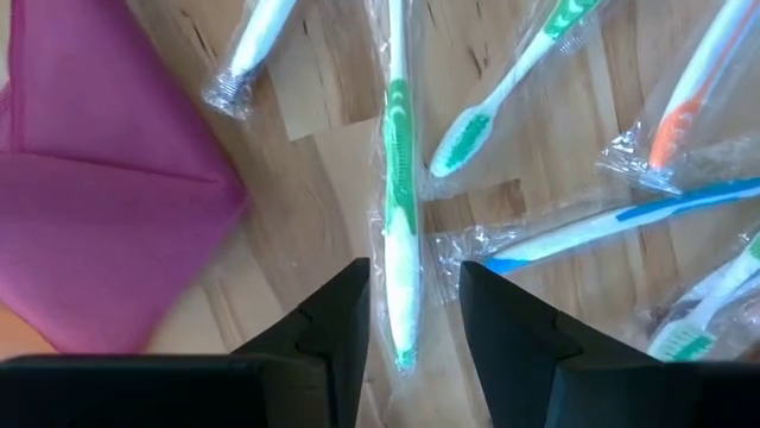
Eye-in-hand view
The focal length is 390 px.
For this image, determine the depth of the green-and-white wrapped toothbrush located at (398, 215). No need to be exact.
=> 0.16 m
